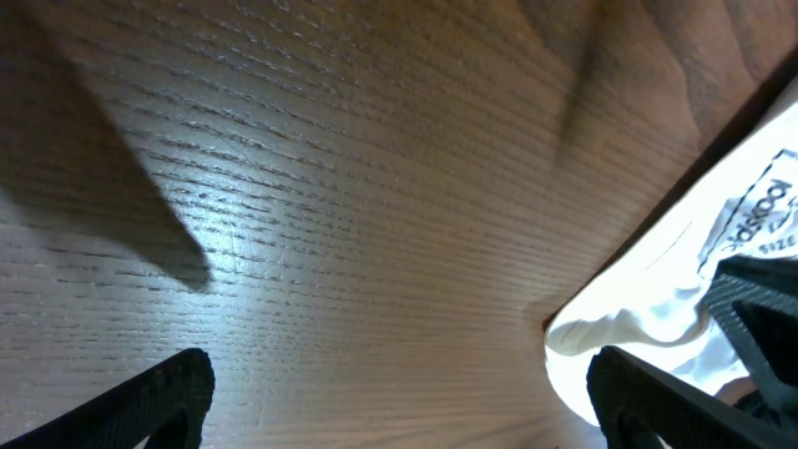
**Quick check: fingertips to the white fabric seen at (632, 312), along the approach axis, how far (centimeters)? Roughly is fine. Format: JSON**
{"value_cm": 7}

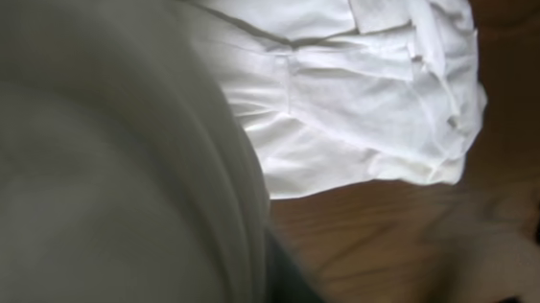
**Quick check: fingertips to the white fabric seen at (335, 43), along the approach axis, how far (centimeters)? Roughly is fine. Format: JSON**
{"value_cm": 14}

